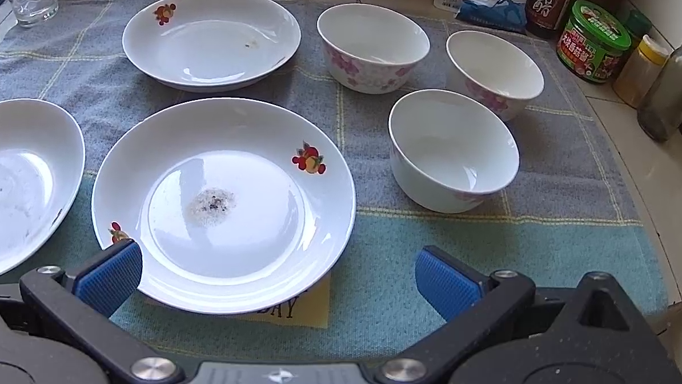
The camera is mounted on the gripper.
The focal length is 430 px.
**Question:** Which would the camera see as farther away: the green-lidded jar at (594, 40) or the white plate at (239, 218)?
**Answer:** the green-lidded jar

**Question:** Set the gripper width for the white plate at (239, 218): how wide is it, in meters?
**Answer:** 0.181 meters

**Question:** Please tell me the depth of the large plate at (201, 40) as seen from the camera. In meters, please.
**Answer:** 0.453 meters

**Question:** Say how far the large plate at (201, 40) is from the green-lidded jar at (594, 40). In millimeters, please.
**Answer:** 511 millimeters

